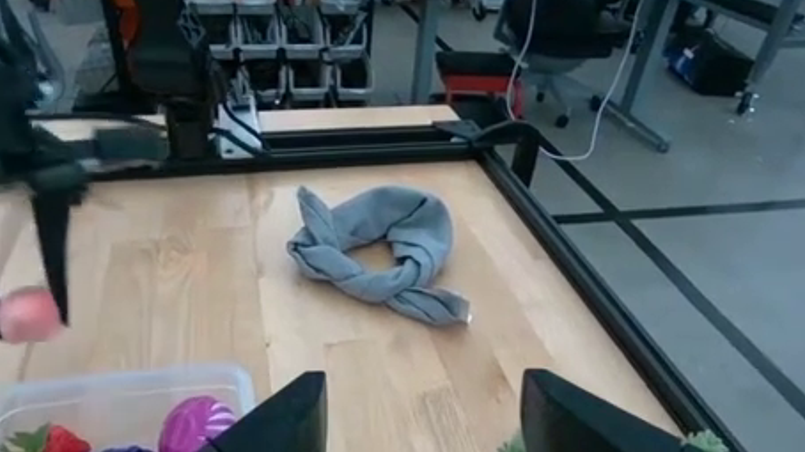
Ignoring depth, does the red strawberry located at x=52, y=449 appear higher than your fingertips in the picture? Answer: no
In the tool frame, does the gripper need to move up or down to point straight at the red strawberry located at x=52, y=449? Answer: down
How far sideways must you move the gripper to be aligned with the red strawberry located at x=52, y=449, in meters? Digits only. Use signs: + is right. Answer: -0.212
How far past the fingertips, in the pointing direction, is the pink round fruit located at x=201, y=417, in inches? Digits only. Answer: 8.5
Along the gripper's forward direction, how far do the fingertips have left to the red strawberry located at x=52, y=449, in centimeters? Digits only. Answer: 20.9
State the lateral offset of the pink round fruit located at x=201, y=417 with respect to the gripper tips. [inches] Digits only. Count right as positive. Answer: -4.6
